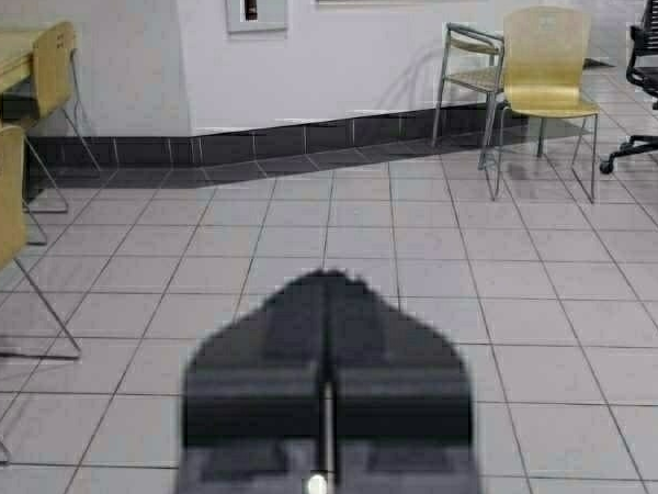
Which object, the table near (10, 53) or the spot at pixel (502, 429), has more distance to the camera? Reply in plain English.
Ranking the table near (10, 53) and the spot at pixel (502, 429) by depth, the farther comes out as the table near (10, 53).
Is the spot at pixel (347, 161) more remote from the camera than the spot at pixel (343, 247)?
yes
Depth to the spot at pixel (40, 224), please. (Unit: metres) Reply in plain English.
The spot at pixel (40, 224) sits 3.01 meters from the camera.
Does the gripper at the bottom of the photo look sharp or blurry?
The gripper looks blurry and blocky.
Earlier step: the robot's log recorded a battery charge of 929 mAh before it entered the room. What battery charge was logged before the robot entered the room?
929 mAh
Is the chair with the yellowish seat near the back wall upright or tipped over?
Upright
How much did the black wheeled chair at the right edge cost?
The photo can't show what the chair cost, so I can't tell.
